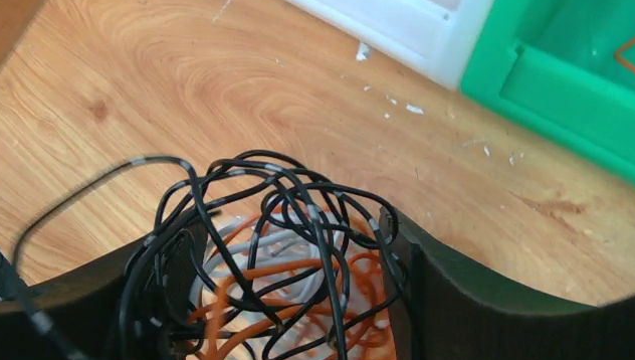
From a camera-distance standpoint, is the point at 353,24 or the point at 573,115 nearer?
the point at 573,115

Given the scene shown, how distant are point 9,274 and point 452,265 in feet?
0.999

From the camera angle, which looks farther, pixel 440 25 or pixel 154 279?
pixel 440 25

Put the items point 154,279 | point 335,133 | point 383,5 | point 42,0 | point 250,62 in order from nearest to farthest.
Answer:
point 154,279 < point 383,5 < point 335,133 < point 250,62 < point 42,0

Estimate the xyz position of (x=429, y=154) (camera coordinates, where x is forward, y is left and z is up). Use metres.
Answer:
(0.200, -0.052, 0.012)

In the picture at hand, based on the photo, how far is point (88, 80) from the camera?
0.281m

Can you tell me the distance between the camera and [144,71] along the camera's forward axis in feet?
0.873

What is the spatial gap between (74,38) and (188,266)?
24.3cm

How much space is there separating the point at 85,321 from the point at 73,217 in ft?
0.740

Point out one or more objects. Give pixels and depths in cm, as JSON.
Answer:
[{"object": "green bin", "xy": [592, 114], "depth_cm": 14.4}]

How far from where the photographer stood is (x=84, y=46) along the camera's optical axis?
11.32 inches

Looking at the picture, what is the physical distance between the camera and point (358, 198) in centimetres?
20.8

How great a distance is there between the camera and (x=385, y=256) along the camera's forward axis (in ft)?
0.461

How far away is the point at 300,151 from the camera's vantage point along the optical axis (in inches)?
8.74

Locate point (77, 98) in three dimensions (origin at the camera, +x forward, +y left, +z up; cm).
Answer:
(28.2, 15.9, 5.5)

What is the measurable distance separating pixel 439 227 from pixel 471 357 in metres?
0.129

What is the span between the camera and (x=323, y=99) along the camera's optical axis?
22.3cm

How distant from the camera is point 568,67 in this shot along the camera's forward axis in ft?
0.472
